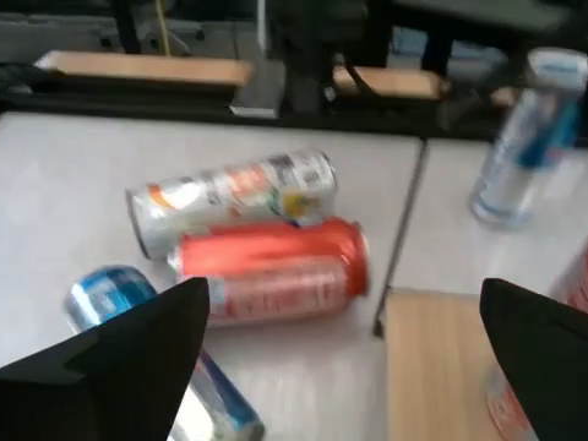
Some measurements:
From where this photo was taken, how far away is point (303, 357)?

Point (303, 357) is at a depth of 10.1 inches.

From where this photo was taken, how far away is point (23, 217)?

Point (23, 217) is at a depth of 13.7 inches.

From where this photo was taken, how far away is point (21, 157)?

Point (21, 157) is at a depth of 16.2 inches.

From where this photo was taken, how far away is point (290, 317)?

Point (290, 317) is at a depth of 10.0 inches.

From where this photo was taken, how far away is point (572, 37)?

Point (572, 37) is at a depth of 13.5 inches.

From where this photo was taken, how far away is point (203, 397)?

Point (203, 397) is at a depth of 7.5 inches.

